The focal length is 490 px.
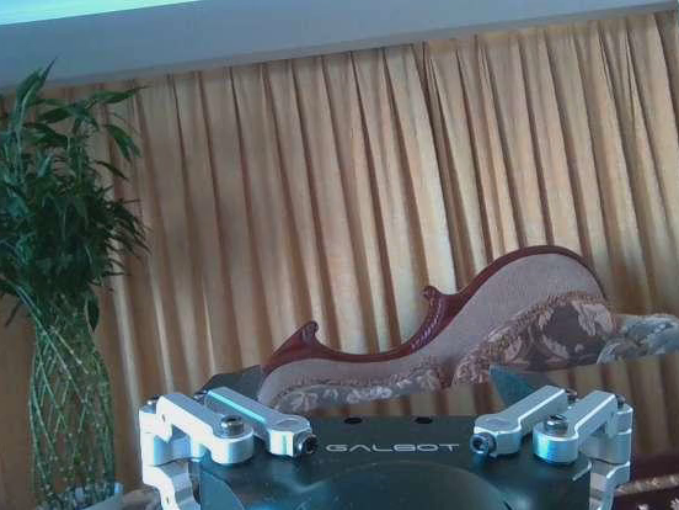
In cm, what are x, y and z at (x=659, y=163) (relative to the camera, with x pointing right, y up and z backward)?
(191.2, 54.7, -282.7)

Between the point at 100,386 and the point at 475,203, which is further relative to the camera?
the point at 475,203

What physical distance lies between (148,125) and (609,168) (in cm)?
269.0

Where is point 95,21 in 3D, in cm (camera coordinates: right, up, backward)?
(-101.3, 96.9, -204.1)

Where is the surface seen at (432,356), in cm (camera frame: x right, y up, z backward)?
(39.0, -42.6, -201.8)

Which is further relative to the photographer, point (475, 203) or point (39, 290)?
point (475, 203)

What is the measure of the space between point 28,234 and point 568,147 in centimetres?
277.9

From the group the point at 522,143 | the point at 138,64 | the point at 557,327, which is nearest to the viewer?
the point at 557,327

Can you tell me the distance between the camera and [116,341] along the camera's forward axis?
8.869 ft

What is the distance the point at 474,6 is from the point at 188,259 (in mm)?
1996

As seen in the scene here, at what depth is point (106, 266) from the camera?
220.1 cm

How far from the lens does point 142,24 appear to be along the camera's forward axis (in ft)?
6.931

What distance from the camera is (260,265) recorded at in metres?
2.747

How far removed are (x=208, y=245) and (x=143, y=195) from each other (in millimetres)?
464

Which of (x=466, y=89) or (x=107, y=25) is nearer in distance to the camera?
(x=107, y=25)

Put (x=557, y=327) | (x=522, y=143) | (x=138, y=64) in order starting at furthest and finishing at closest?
(x=522, y=143) > (x=138, y=64) > (x=557, y=327)

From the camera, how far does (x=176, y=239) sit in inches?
108.15

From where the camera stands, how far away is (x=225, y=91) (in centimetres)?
278.9

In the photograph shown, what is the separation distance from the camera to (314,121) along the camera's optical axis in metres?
2.788

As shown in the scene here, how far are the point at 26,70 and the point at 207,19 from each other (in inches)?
38.12

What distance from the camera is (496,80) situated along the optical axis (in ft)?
9.349

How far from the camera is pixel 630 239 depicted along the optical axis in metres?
2.795

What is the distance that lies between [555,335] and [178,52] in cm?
218.2
